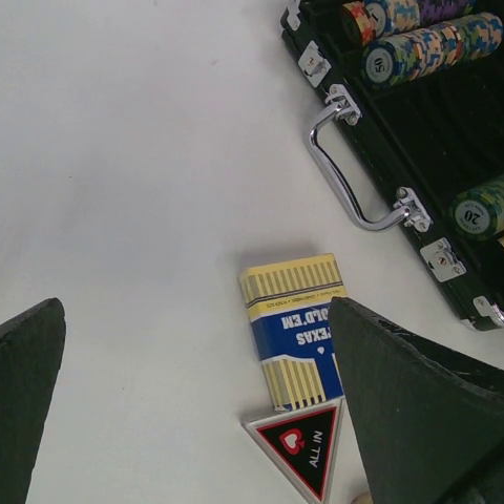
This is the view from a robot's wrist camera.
fingertip-to-silver handle @ (407, 212) distance (inches) = 10
fingertip-to-case @ (439, 131) distance (inches) = 14
